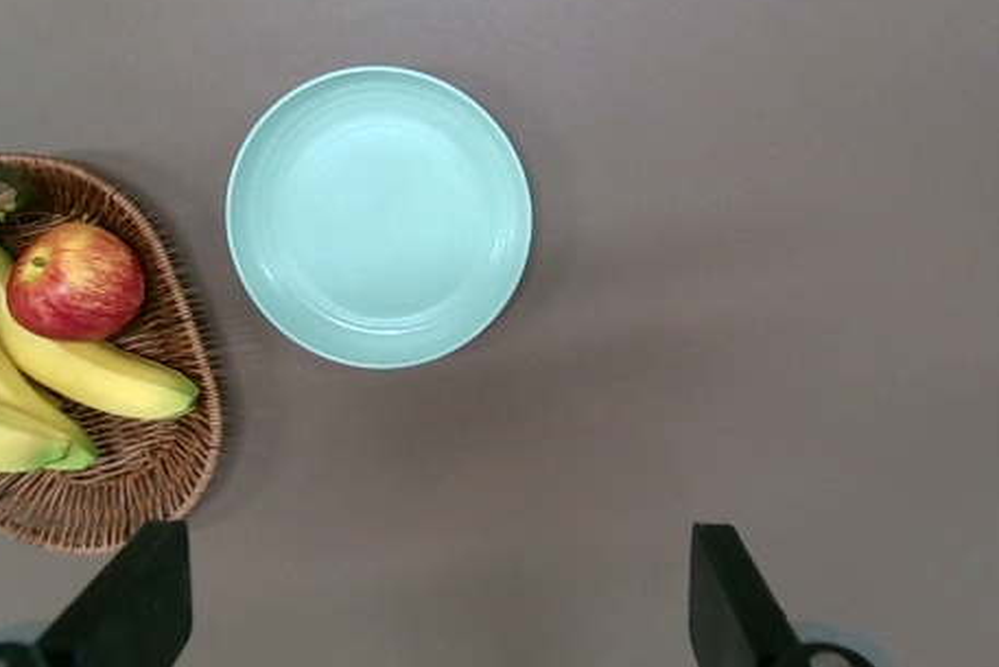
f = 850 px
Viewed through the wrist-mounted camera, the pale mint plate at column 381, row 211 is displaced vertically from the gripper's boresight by 34 millimeters up.
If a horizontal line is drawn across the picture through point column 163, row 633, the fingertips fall above it.
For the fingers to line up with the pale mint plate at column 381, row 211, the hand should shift 66 millimeters left.
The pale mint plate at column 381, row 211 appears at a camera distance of 560 millimeters.
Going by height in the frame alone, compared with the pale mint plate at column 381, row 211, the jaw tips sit lower.
